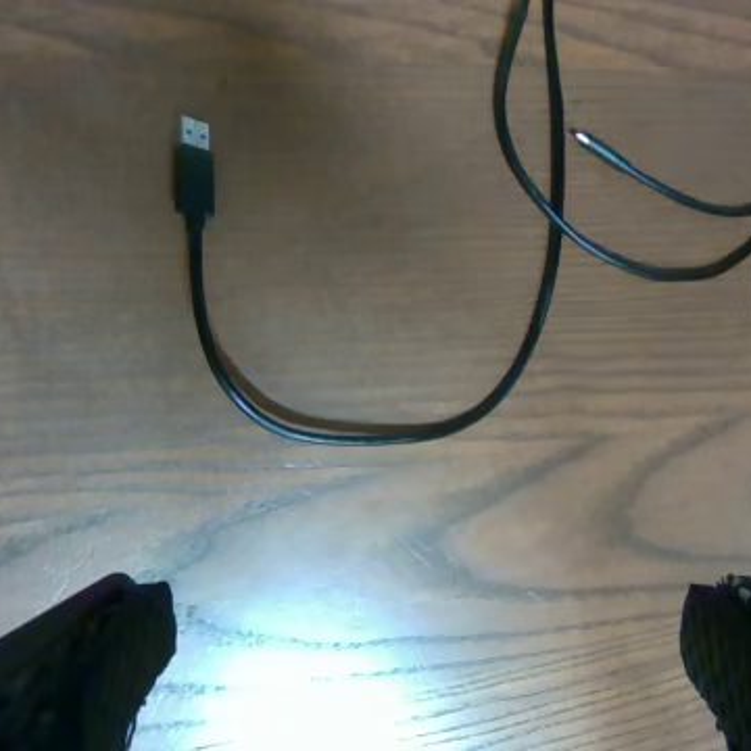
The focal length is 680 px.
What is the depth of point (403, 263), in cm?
30.2
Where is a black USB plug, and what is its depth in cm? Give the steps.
Location: (192, 157)
Endpoints: (194, 119), (194, 222)
Apparent size = 222 - 119 = 103 px
Physical size ~ 4.3 cm
Distance = focal length * physical size / apparent size = 680 * 4.3 / 103 = 28.4 cm
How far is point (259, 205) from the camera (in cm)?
28.4
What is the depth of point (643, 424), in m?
0.335
